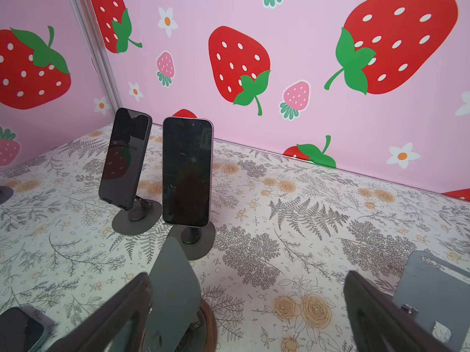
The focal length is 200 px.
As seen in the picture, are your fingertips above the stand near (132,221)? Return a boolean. False.
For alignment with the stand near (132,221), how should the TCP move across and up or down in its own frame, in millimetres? To center the stand near (132,221) on the tool axis, the gripper moves 209 mm to the left and 155 mm down.
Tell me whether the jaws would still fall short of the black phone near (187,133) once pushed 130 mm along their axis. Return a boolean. True
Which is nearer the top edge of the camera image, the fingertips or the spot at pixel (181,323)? The fingertips are closer to the top edge than the spot at pixel (181,323).
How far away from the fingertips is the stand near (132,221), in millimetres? Distance from the claw tips to the stand near (132,221) is estimated at 345 mm.
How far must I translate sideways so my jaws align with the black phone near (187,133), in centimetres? The off-center distance of the black phone near (187,133) from the gripper centerline is 8.0 cm to the left.
